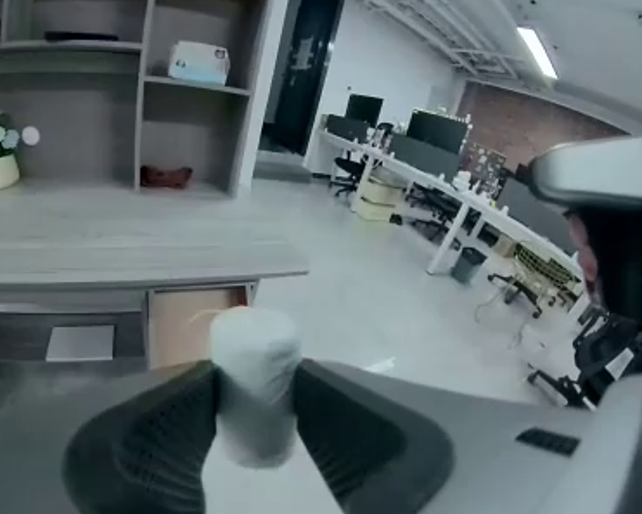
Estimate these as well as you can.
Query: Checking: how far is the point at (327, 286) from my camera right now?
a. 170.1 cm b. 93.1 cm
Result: a. 170.1 cm
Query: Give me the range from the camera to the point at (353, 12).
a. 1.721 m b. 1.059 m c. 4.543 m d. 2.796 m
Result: d. 2.796 m
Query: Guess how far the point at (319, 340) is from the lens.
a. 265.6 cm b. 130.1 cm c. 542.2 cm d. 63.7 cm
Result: b. 130.1 cm
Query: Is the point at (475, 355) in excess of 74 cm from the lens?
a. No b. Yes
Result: b. Yes
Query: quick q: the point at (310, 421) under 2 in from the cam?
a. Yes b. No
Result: b. No
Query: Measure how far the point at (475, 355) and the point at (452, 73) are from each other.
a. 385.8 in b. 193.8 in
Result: b. 193.8 in
